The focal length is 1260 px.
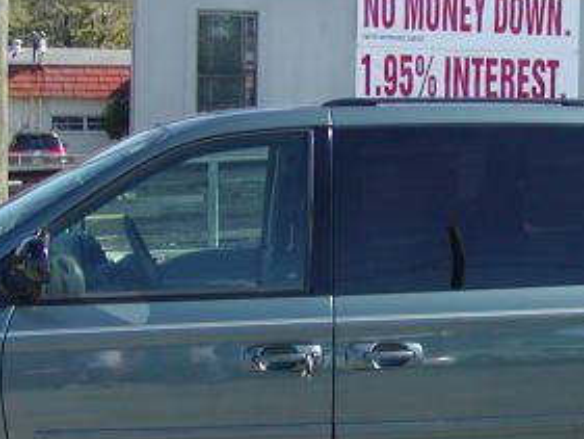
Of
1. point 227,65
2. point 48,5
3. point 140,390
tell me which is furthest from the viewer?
point 48,5

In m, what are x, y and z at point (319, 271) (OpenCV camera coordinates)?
(0.10, 0.19, 4.64)

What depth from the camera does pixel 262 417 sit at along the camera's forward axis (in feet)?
14.9

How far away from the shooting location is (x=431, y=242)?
185 inches

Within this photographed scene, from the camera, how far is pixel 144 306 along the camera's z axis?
4.59 metres

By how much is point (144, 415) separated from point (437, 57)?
11.6 metres

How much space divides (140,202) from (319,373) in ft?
3.07

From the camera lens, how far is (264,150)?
15.8ft

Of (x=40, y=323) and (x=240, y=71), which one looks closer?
(x=40, y=323)

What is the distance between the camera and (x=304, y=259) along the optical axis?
466 centimetres

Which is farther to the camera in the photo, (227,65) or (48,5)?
(48,5)

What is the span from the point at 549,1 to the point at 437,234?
11626mm

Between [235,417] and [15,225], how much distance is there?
3.58 feet

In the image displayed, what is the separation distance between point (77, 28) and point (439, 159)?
7418cm

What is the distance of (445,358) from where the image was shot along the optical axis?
4560 mm

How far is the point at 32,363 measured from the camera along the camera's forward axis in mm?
4522

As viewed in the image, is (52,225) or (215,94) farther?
(215,94)

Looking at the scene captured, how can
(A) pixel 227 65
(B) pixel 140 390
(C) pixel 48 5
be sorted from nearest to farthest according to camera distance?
(B) pixel 140 390, (A) pixel 227 65, (C) pixel 48 5

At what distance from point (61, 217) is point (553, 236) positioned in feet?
6.07

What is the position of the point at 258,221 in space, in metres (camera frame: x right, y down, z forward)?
(-0.12, 0.01, 4.74)

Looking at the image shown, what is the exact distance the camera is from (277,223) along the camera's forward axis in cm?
472

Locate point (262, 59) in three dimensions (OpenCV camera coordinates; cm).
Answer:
(-35, -195, 1542)

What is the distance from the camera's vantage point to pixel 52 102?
46.6 m
